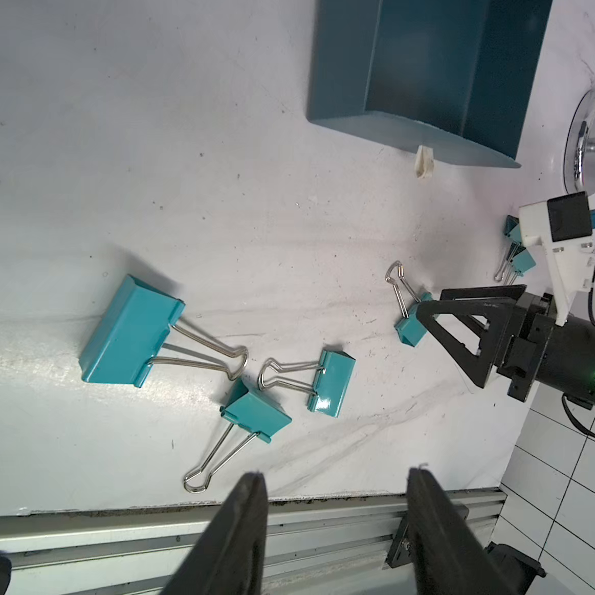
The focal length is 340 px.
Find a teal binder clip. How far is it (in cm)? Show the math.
Position in the image: (250, 412)
Edges: (202, 492), (266, 396)
Size in the image = √((266 - 202)² + (492 - 396)²) = 115 px
Actual size ≈ 8.6 cm
Distance from the camera = focal length × actual size / size in the image = 340 × 8.6 / 115 = 25.4 cm
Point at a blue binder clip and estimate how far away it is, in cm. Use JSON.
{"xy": [332, 368], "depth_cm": 29.9}
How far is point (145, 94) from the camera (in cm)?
17.5
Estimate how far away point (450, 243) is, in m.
0.383
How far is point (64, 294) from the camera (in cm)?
17.5
